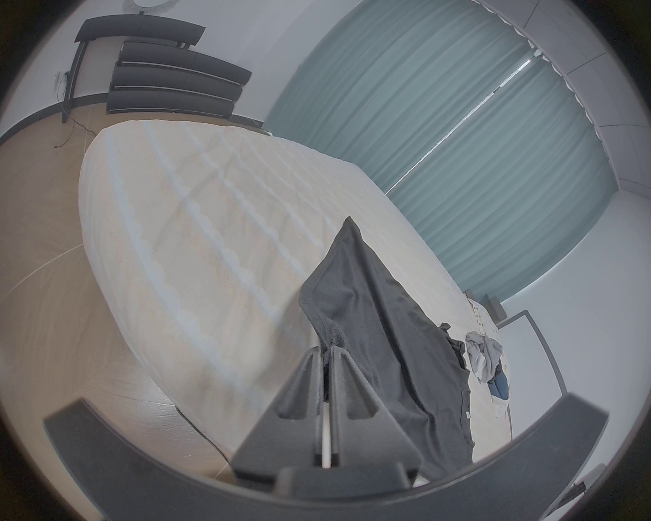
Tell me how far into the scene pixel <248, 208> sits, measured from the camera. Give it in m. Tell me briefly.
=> Somewhere near 0.25m.
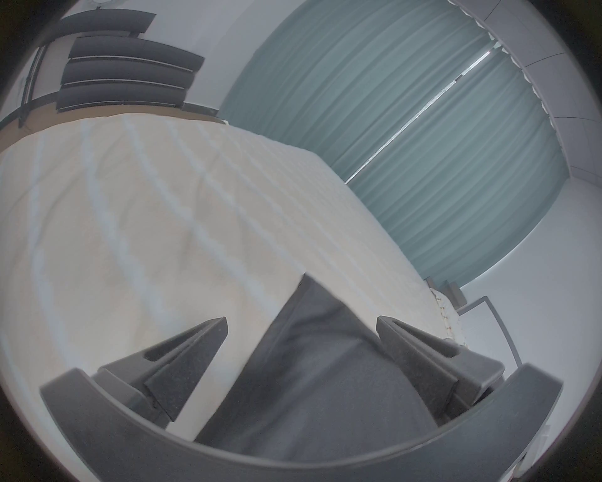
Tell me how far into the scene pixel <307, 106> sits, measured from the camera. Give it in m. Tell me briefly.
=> Somewhere near 1.18m.
